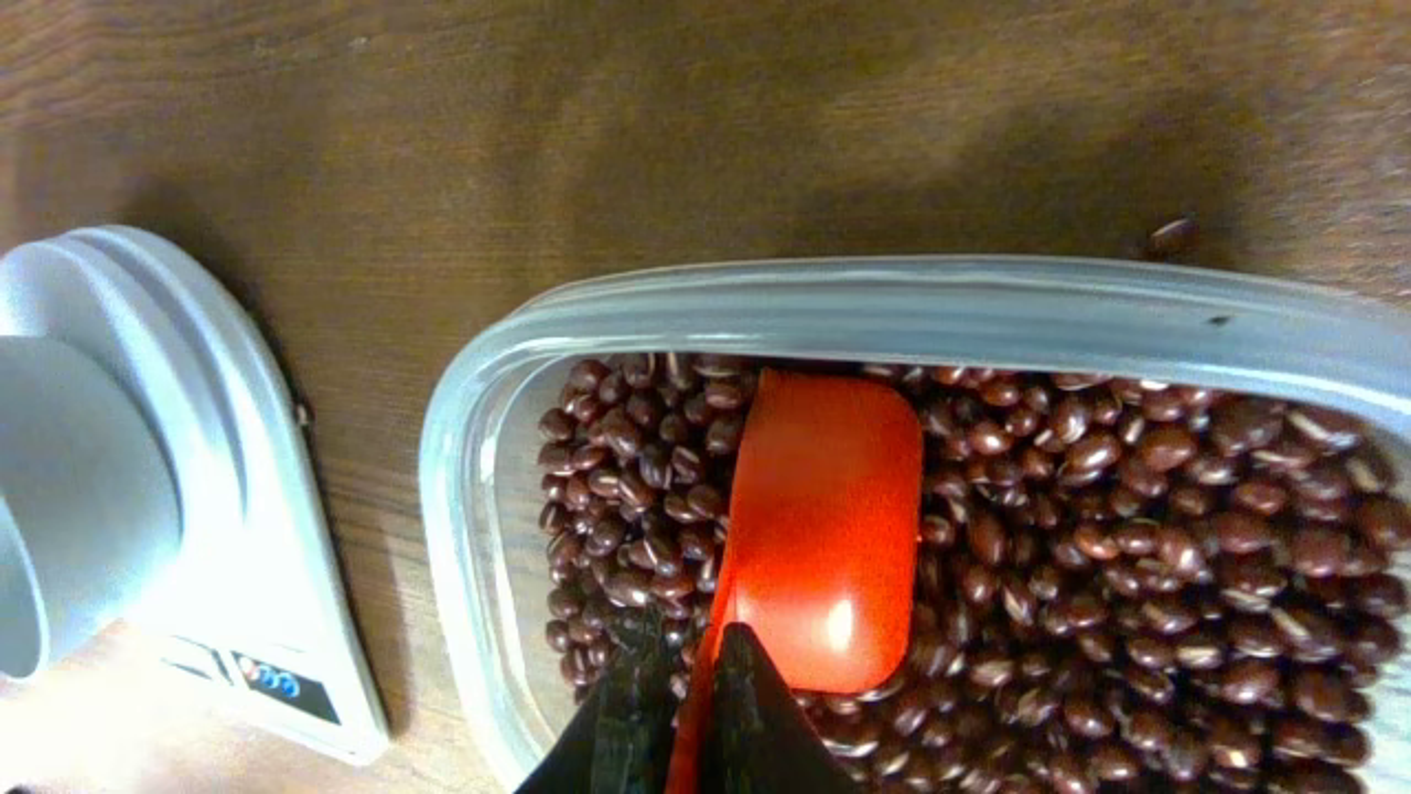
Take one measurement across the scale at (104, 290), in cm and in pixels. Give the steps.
Real span ~ 22.5 cm
Edge pixels: (84, 230), (318, 748)
Apparent span = sqrt((318 - 84)**2 + (748 - 230)**2) = 568 px
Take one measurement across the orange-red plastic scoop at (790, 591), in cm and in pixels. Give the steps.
Real span ~ 3.0 cm
Edge pixels: (722, 576), (909, 619)
Apparent span = sqrt((909 - 722)**2 + (619 - 576)**2) = 192 px
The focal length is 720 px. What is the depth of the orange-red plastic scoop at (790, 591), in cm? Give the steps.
Distance = focal length * real span / apparent span = 720 * 3.0 / 192 = 11.2 cm
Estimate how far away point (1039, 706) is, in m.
0.115
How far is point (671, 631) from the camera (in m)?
0.134
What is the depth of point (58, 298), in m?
0.245
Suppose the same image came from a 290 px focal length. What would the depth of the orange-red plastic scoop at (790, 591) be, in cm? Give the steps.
Distance = focal length * real span / apparent span = 290 * 3.0 / 192 = 4.5 cm
